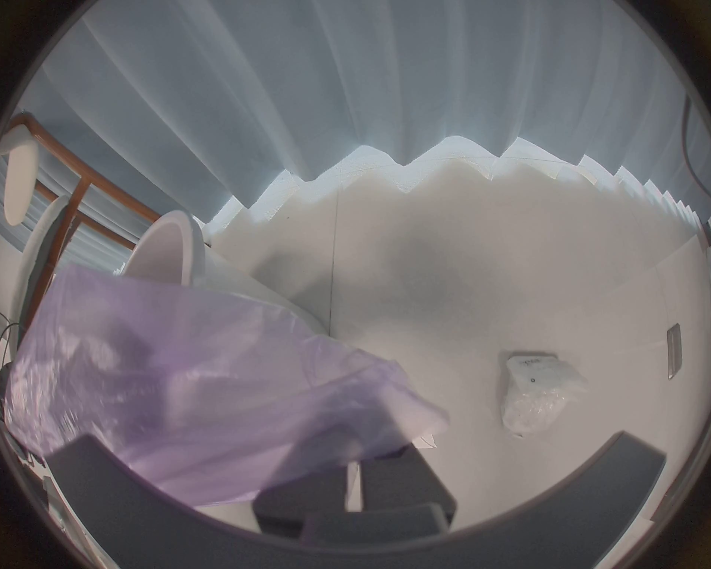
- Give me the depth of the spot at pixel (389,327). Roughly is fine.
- ~275 mm
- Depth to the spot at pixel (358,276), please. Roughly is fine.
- ~318 mm
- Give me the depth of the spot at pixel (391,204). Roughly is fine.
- ~352 mm
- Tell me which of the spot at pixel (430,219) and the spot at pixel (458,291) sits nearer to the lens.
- The spot at pixel (458,291)
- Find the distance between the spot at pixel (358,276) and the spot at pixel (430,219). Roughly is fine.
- ~162 mm
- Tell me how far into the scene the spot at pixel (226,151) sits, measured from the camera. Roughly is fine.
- ~309 mm
